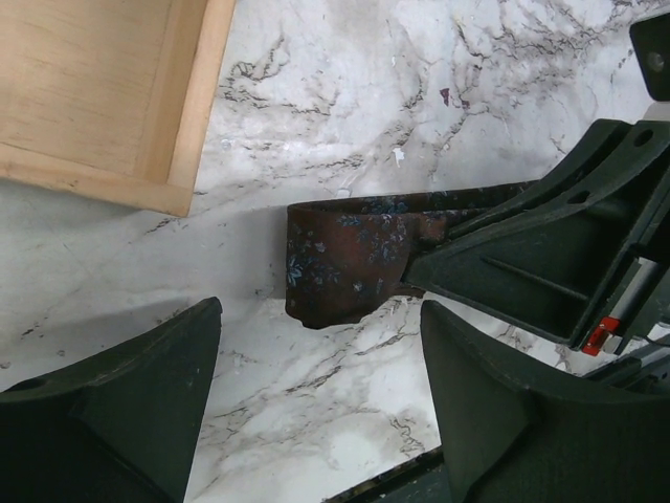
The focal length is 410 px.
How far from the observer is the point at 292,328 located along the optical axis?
0.604 feet

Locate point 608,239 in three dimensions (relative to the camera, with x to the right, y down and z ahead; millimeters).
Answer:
(117, -7, 176)

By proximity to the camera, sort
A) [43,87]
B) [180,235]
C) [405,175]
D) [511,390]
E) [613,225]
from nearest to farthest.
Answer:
[511,390] → [43,87] → [180,235] → [613,225] → [405,175]

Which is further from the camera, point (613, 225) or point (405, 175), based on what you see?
point (405, 175)

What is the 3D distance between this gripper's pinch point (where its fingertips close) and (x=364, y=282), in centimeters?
1.9

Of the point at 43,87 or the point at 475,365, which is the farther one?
the point at 43,87

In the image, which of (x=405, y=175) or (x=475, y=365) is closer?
(x=475, y=365)

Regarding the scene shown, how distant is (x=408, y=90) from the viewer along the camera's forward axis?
8.00 inches

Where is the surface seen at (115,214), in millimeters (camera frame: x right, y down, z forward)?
(-75, -14, 138)

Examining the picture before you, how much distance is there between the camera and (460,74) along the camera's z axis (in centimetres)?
22.3

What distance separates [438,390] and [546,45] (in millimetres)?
250

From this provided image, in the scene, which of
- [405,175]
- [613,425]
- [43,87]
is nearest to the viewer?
[613,425]

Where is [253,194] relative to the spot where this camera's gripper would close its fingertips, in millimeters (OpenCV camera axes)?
(-27, -44, 16)

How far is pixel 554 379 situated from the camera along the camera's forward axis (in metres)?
0.077

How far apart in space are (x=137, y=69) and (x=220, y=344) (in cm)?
10.3

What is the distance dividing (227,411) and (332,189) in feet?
0.348

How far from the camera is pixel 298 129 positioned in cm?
17.2

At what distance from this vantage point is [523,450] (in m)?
0.067

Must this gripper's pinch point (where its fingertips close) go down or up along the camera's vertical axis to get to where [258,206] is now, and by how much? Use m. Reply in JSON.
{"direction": "up", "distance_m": 0.039}

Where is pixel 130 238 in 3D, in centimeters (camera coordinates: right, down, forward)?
(-7.2, -0.6, 14.1)

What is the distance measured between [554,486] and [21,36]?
0.547 ft

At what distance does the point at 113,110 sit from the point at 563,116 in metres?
0.284

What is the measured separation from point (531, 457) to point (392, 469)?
0.196m

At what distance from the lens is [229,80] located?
15.3 cm

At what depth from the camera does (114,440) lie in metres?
0.078

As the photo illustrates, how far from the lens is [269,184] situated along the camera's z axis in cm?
16.8

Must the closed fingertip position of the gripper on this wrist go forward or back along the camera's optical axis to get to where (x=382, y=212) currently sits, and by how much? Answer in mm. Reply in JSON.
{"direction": "forward", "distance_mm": 45}
